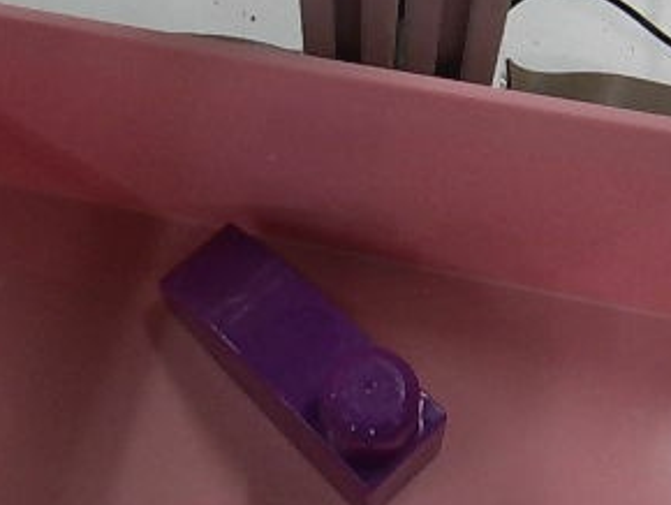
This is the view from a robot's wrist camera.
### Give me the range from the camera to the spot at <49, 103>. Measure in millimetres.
315 mm.

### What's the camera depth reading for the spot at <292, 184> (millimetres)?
328 mm.

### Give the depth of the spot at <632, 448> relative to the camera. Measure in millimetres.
332 mm.

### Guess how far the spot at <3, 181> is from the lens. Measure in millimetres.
369 mm.

